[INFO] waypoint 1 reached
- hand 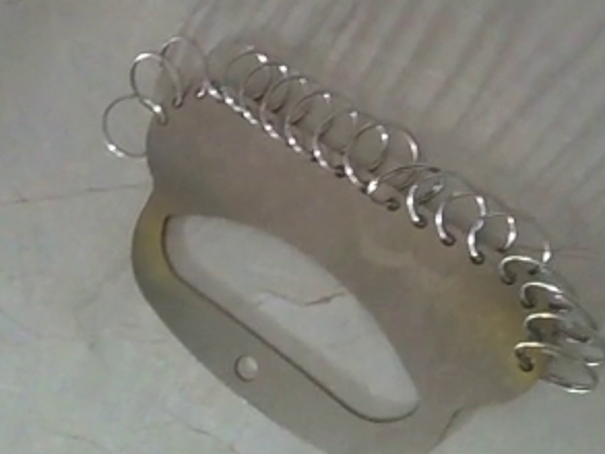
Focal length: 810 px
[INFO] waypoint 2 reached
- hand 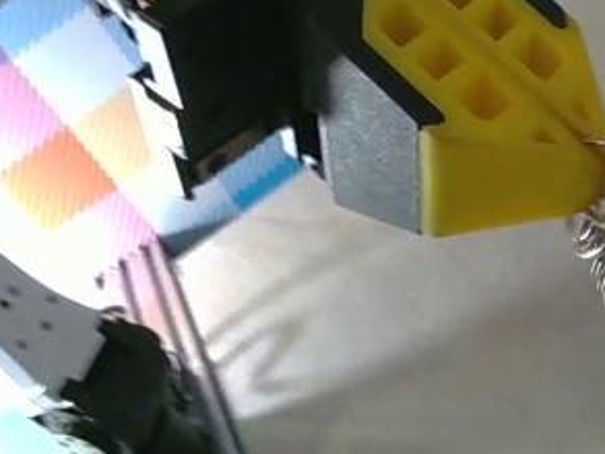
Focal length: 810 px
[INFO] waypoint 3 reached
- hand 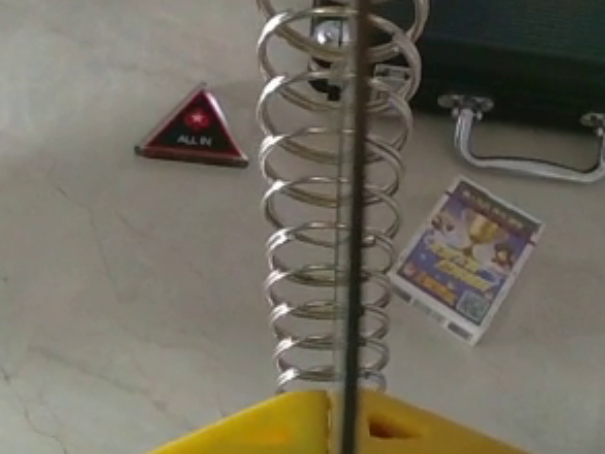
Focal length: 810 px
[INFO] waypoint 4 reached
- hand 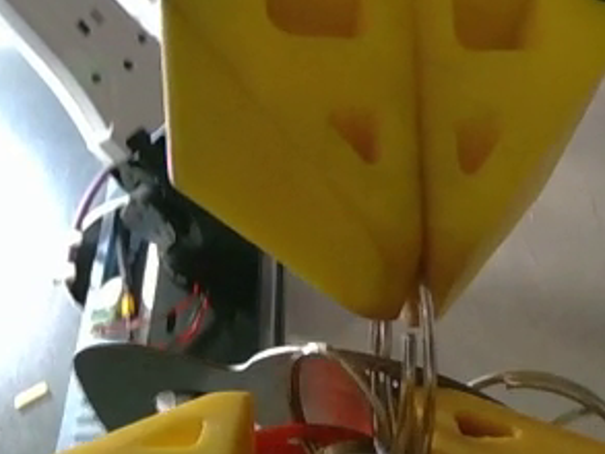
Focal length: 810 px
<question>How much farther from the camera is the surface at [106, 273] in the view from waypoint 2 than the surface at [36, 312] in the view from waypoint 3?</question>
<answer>46.1 cm.</answer>
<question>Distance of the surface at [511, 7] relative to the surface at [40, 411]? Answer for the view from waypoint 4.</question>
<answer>Approx. 49.5 cm.</answer>
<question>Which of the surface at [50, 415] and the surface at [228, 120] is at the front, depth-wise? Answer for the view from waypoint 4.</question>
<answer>The surface at [228, 120].</answer>
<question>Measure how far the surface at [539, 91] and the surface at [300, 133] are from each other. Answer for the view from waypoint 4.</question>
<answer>Approx. 2.5 cm.</answer>
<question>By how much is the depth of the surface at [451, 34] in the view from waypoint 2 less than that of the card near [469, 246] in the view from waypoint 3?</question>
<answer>29.7 cm.</answer>
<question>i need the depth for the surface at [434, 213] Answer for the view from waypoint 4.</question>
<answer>Approx. 7.7 cm.</answer>
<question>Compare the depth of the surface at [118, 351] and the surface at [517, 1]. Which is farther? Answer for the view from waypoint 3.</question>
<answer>The surface at [517, 1].</answer>
